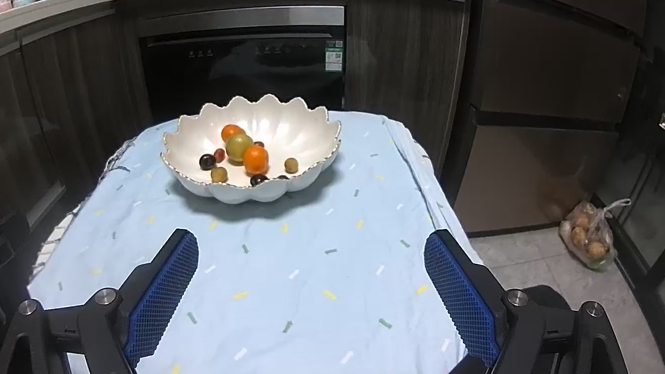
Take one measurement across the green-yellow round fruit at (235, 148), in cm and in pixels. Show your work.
Physical span ≈ 5.0 cm
Edge pixels: (230, 161), (243, 132)
Apparent span = sqrt((243 - 230)^2 + (161 - 132)^2) = 32 px
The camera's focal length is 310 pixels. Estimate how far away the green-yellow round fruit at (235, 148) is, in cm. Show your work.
Distance from the camera = focal length * physical span / apparent span = 310 * 5.0 / 32 = 48.4 cm
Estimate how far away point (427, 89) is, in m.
0.799
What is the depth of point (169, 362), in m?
0.209
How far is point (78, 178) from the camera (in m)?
0.583
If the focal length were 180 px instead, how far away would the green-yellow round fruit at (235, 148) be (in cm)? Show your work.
Distance from the camera = focal length * physical span / apparent span = 180 * 5.0 / 32 = 28.1 cm
